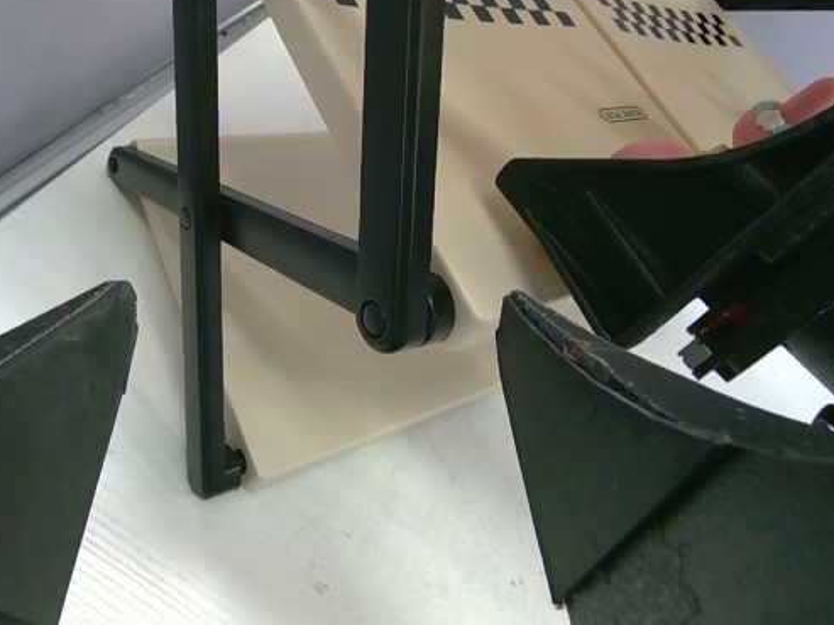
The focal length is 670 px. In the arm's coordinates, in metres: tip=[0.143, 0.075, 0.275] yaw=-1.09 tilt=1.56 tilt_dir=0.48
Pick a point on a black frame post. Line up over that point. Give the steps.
Black frame post: pixel (217, 464)
Going straight down, the gripper lands at: (94, 547)
Offset right in the image ≈ 0.051 m
Offset up in the image ≈ 0.043 m
Image right, in the arm's axes = (cos(yaw), sin(yaw)) = (cos(-1.09), sin(-1.09)) = (0.462, -0.887)
Image up, in the arm's axes = (-sin(yaw), cos(yaw)) = (0.887, 0.462)
Move = offset right × image right + offset up × image up = 0.051 × (0.462, -0.887) + 0.043 × (0.887, 0.462) = (0.062, -0.025) m
New position = tip + move = (0.143, 0.075) + (0.062, -0.025) = (0.205, 0.050) m
Length of the move = √(0.062² + (-0.025)²) = 0.067 m
Already lined up (within 0.02 m)? 0.067 ≥ 0.02, so no
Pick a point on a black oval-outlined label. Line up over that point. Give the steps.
Black oval-outlined label: pixel (628, 112)
Going straight down, the gripper lands at: (94, 547)
Offset right in the image ≈ 0.204 m
Offset up in the image ≈ 0.205 m
Image right, in the arm's axes = (cos(yaw), sin(yaw)) = (cos(-1.09), sin(-1.09)) = (0.462, -0.887)
Image up, in the arm's axes = (-sin(yaw), cos(yaw)) = (0.887, 0.462)
Move = offset right × image right + offset up × image up = 0.204 × (0.462, -0.887) + 0.205 × (0.887, 0.462) = (0.276, -0.086) m
New position = tip + move = (0.143, 0.075) + (0.276, -0.086) = (0.419, -0.011) m
Length of the move = √(0.276² + (-0.086)²) = 0.289 m
Already lined up (within 0.02 m)? 0.289 ≥ 0.02, so no
